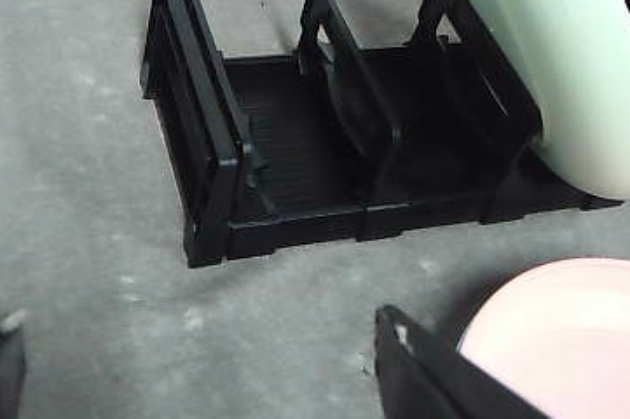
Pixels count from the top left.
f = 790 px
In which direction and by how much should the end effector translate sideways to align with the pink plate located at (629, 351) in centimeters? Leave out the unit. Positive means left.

-19.7

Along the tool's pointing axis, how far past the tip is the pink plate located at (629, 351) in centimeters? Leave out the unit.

20.8

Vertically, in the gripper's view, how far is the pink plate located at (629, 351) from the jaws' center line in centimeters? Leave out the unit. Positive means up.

-14.9

